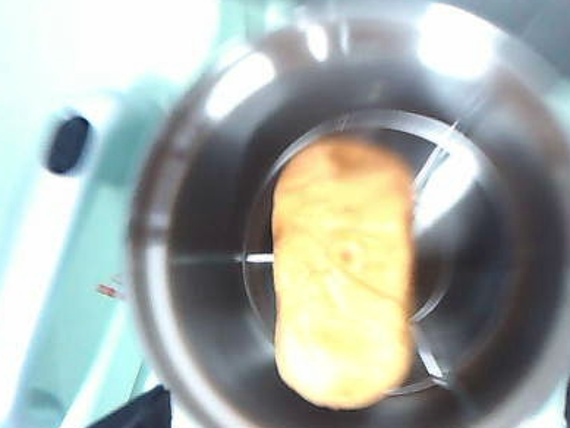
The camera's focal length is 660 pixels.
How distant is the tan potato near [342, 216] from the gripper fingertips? Something like 4.0 inches.
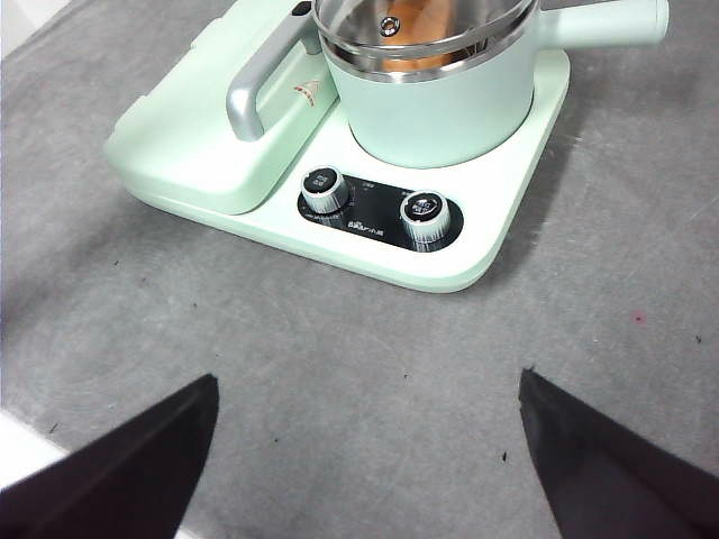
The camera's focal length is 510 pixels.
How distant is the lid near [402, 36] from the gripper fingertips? Something like 11.4 inches.
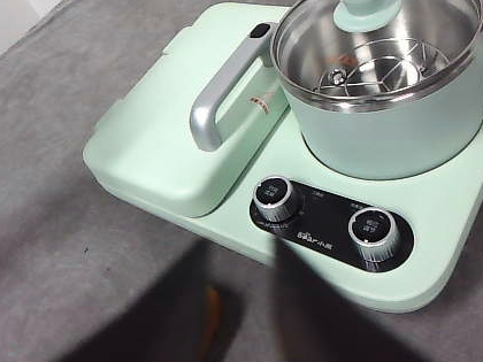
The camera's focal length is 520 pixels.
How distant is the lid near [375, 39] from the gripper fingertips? Something like 11.7 inches.
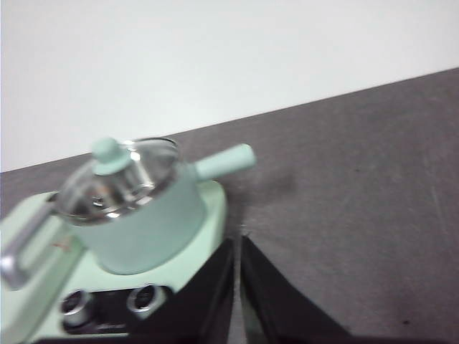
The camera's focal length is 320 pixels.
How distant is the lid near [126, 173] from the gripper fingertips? Something like 11.1 inches.
